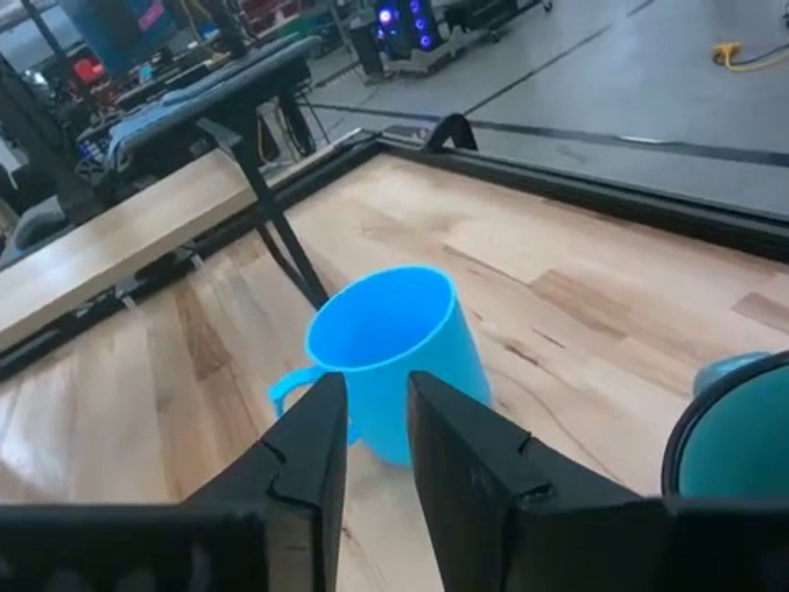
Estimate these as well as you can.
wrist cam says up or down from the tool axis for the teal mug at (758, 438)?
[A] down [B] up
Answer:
A
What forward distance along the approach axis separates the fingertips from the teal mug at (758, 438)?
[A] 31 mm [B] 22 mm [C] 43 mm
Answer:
C
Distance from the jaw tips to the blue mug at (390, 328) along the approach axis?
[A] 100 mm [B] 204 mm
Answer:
B
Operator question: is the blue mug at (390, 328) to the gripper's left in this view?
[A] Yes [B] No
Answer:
B
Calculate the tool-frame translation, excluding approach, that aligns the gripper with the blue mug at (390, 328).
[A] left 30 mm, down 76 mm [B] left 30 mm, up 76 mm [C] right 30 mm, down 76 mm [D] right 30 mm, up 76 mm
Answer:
C
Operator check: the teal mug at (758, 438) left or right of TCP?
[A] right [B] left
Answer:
A
